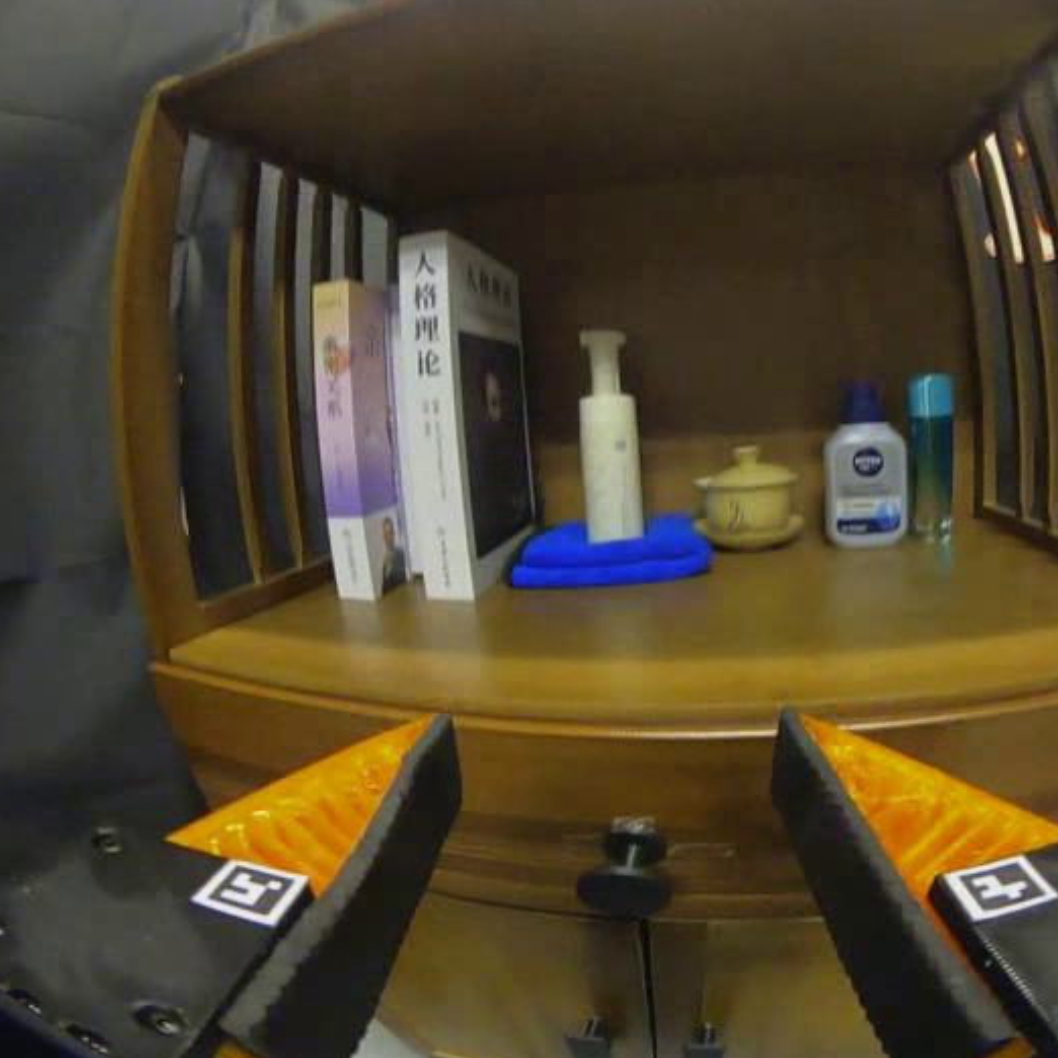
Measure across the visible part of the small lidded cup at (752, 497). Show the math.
Actual span ≈ 7.6 cm
Edges: (700, 497), (799, 497)
Span in the image = 799 - 700 = 99 px
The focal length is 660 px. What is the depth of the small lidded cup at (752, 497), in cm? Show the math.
Distance = focal length · actual span / span in the image = 660 · 7.6 / 99 = 50.7 cm
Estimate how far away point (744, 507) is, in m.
0.488
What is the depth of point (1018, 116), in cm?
34.6
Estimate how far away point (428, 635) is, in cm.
34.3
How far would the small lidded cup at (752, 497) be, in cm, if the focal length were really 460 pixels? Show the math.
Distance = focal length · actual span / span in the image = 460 · 7.6 / 99 = 35.3 cm
